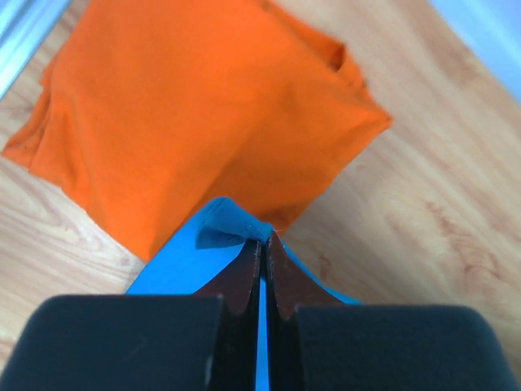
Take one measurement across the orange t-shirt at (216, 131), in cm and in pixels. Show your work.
Real span ≈ 19.6 cm
Edges: (76, 27), (310, 202)
Span in pixels = √((310 - 76)² + (202 - 27)²) = 292 px
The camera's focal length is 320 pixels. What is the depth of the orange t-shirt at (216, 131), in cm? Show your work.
Depth = focal length · real span / span in pixels = 320 · 19.6 / 292 = 21.5 cm
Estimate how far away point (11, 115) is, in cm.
22.9
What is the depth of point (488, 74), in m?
0.293
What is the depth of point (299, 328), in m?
0.032
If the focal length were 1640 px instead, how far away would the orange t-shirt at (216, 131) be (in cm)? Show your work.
Depth = focal length · real span / span in pixels = 1640 · 19.6 / 292 = 110.1 cm
